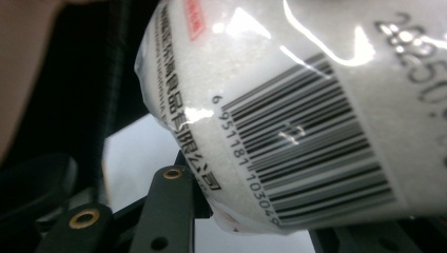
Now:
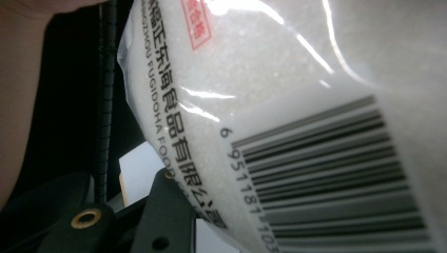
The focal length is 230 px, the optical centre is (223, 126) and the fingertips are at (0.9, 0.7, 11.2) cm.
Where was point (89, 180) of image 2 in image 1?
[70, 162]
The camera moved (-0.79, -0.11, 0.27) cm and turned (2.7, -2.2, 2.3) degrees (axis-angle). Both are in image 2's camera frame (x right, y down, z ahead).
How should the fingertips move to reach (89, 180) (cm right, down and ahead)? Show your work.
Match in image 1: (70, 162)
Lens distortion: small
Without the rotation = (70, 162) rotated by (-2.7, 2.2, -2.3) degrees = (83, 178)
Shift in x = 83 - 89 = -6 px, too small to triangulate
Depth by eye: about 24.8 cm
Right of the camera: about -14.6 cm
Down from the camera: about 5.9 cm
Offset = (right, down, depth) - fingertips = (-14.6, 5.9, 24.8) - (0.9, 0.7, 11.2) = (-15.5, 5.2, 13.6) cm
Between the fingers? no
